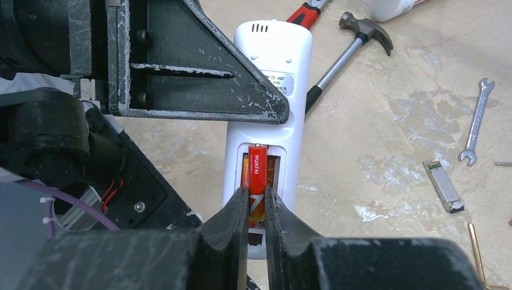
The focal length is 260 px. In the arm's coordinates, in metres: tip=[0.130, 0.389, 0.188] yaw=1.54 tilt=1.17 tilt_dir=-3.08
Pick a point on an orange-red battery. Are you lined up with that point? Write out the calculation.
Orange-red battery: at (258, 149)
Where the gripper would land, going straight down: (290, 220)
Gap right in the image ≈ 0.003 m
Gap up in the image ≈ 0.021 m
Image right, in the arm's axes = (cos(yaw), sin(yaw)) = (cos(1.54), sin(1.54)) = (0.031, 1.000)
Image up, in the arm's axes = (-sin(yaw), cos(yaw)) = (-1.000, 0.031)
Move = gap right × image right + gap up × image up = 0.003 × (0.031, 1.000) + 0.021 × (-1.000, 0.031) = (-0.021, 0.004) m
Goal = tip + move = (0.130, 0.389) + (-0.021, 0.004) = (0.109, 0.393) m
Length of the move = √((-0.021)² + 0.004²) = 0.021 m
Lined up (within 0.02 m)? 0.021 ≥ 0.02, so no
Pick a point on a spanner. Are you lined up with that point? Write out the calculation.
Spanner: at (468, 154)
Where the gripper would land, going straight down: (290, 220)
Gap right in the image ≈ 0.196 m
Gap up in the image ≈ 0.065 m
Image right, in the arm's axes = (cos(yaw), sin(yaw)) = (cos(1.54), sin(1.54)) = (0.031, 1.000)
Image up, in the arm's axes = (-sin(yaw), cos(yaw)) = (-1.000, 0.031)
Move = gap right × image right + gap up × image up = 0.196 × (0.031, 1.000) + 0.065 × (-1.000, 0.031) = (-0.059, 0.198) m
Goal = tip + move = (0.130, 0.389) + (-0.059, 0.198) = (0.071, 0.587) m
Length of the move = √((-0.059)² + 0.198²) = 0.207 m
Lined up (within 0.02 m)? 0.207 ≥ 0.02, so no
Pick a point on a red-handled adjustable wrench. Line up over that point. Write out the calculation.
Red-handled adjustable wrench: at (306, 14)
Where the gripper would land, going straight down: (290, 220)
Gap right in the image ≈ 0.036 m
Gap up in the image ≈ 0.273 m
Image right, in the arm's axes = (cos(yaw), sin(yaw)) = (cos(1.54), sin(1.54)) = (0.031, 1.000)
Image up, in the arm's axes = (-sin(yaw), cos(yaw)) = (-1.000, 0.031)
Move = gap right × image right + gap up × image up = 0.036 × (0.031, 1.000) + 0.273 × (-1.000, 0.031) = (-0.272, 0.044) m
Goal = tip + move = (0.130, 0.389) + (-0.272, 0.044) = (-0.142, 0.433) m
Length of the move = √((-0.272)² + 0.044²) = 0.276 m
Lined up already (within 0.02 m)? 0.276 ≥ 0.02, so no
